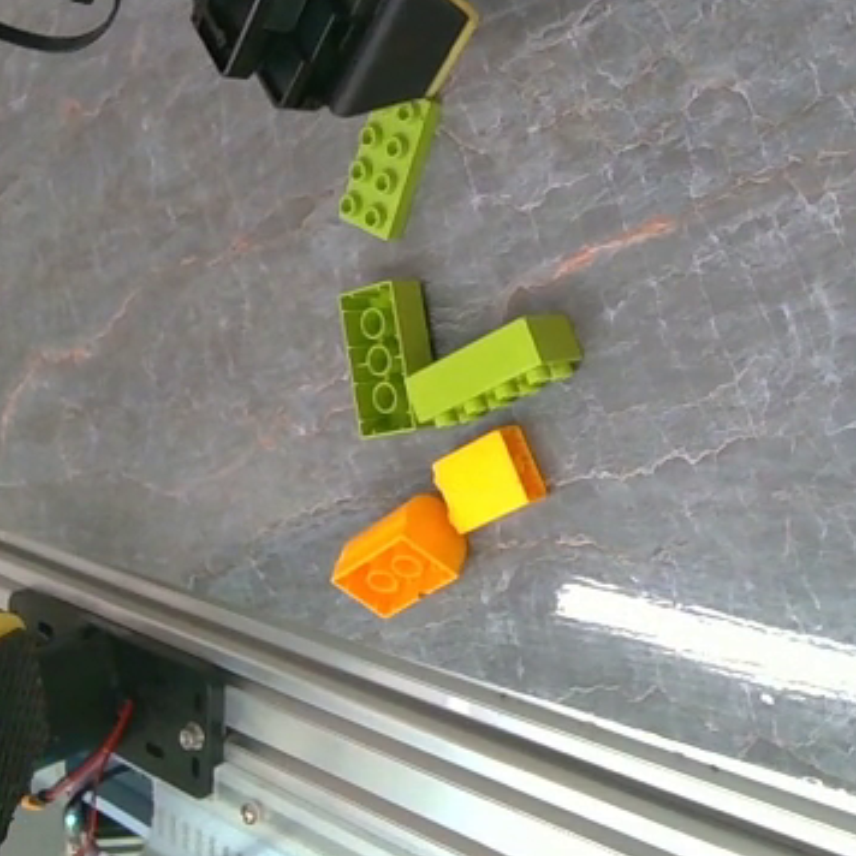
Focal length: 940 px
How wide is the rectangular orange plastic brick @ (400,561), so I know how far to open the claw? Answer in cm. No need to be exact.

4 cm

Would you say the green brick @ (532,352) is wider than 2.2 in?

nope

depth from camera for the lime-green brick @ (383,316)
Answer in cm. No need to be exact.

40 cm

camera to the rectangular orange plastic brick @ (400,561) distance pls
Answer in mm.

388 mm

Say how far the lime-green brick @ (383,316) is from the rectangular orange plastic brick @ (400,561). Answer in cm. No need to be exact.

10 cm

